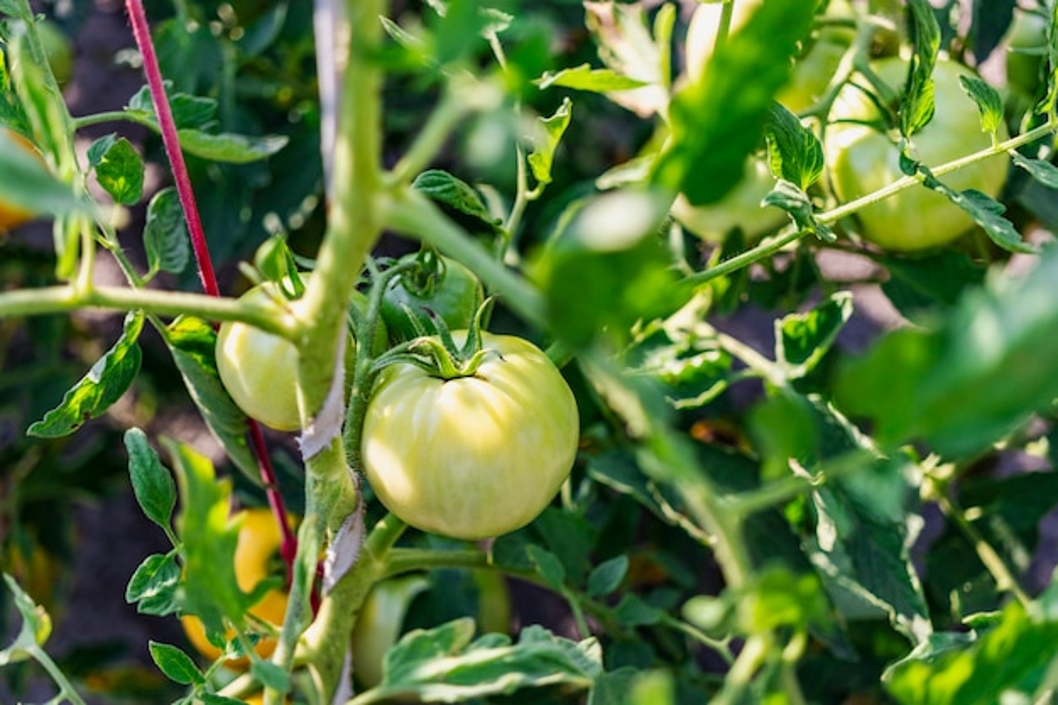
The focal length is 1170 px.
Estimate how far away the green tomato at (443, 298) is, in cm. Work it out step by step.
Opposite edges: (380, 309), (483, 289)
True size ≈ 3.8 cm
Size in the image = √((483 - 380)² + (309 - 289)²) = 105 px
Depth = focal length · true size / size in the image = 1170 · 3.8 / 105 = 42.3 cm
